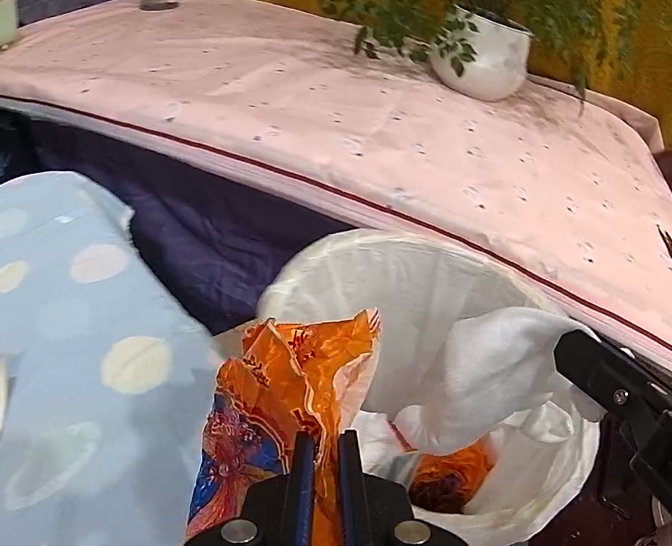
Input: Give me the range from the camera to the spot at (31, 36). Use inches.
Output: 26.9
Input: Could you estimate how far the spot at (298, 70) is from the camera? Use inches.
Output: 23.8
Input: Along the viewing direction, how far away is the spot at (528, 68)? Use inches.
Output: 32.8
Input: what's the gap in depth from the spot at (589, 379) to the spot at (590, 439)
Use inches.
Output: 4.5
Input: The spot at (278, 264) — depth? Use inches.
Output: 28.1
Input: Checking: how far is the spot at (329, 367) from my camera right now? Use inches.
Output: 5.2
